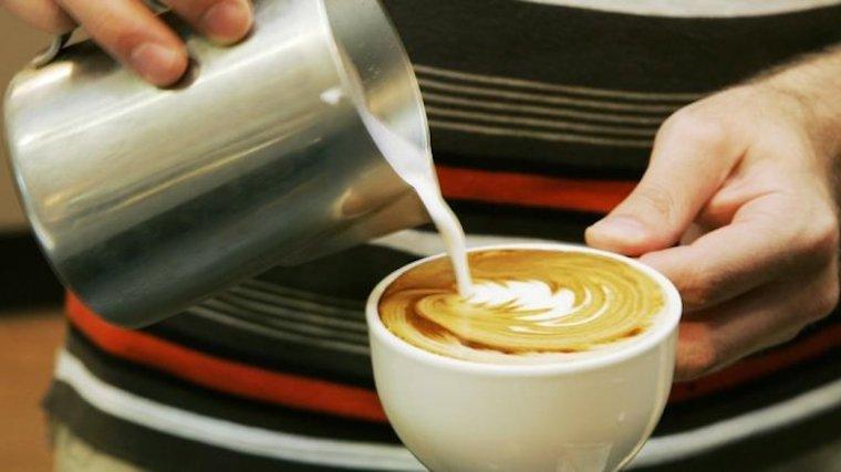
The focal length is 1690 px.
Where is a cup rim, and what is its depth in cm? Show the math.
Pixel: (529, 368)
Endpoints: (370, 328), (679, 317)
Size in pixels = √((679 − 370)² + (328 − 317)²) = 309 px
Physical size ≈ 9.7 cm
Depth = focal length × physical size ÷ size in pixels = 1690 × 9.7 ÷ 309 = 53.1 cm
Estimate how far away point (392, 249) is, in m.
0.69
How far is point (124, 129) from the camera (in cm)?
53.4
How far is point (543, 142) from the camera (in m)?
0.69
